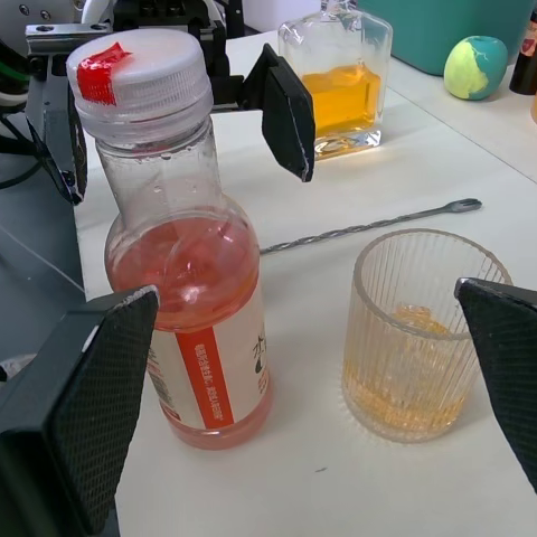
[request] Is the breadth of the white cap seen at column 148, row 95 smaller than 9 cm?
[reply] yes
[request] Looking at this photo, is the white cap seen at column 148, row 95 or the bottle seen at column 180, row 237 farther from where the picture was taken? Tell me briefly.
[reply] The bottle is the more distant one.
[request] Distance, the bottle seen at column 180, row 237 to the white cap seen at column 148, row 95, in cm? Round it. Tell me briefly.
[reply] Estimated: 5 cm.
